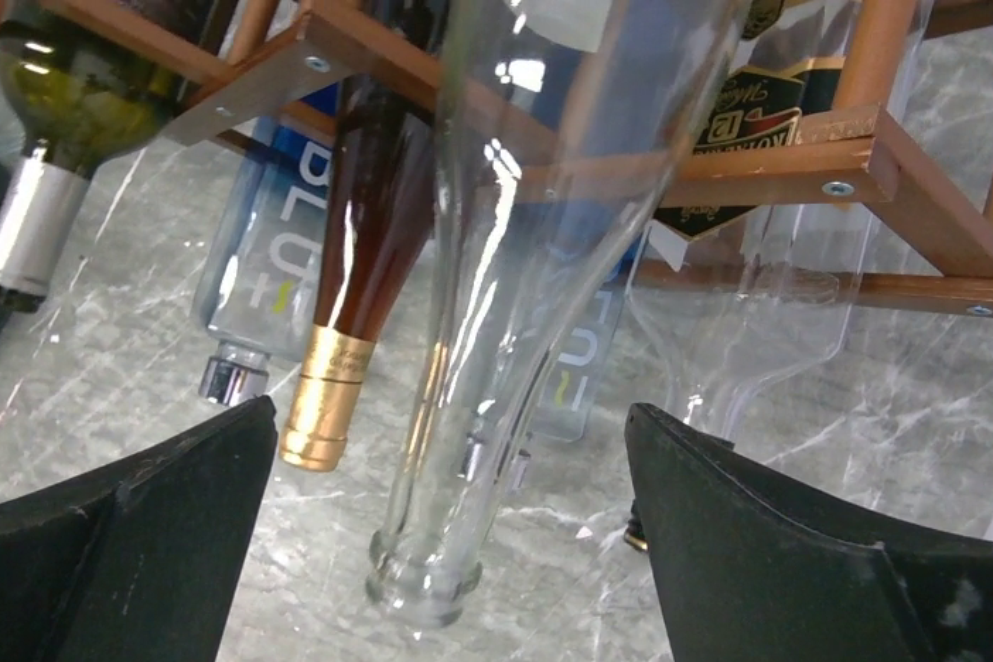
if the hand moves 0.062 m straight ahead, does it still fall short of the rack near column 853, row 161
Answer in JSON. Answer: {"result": false}
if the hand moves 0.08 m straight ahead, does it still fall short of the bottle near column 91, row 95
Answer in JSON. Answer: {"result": true}
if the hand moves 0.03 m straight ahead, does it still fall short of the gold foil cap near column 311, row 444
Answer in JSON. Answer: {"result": true}
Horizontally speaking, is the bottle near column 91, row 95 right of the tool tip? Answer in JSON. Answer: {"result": false}
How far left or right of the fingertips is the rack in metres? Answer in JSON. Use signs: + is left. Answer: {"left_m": -0.100}
